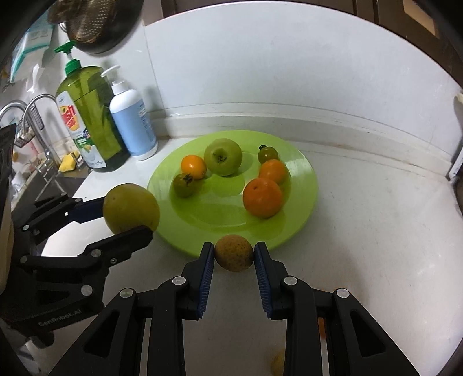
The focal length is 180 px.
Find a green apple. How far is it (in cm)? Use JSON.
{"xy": [224, 154], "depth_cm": 21.5}
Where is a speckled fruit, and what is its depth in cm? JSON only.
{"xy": [233, 253], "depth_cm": 11.3}
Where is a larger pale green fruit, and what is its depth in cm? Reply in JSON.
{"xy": [130, 206], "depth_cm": 11.5}
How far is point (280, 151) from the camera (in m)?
0.250
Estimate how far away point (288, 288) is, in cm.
7.2
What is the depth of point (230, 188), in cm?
23.0
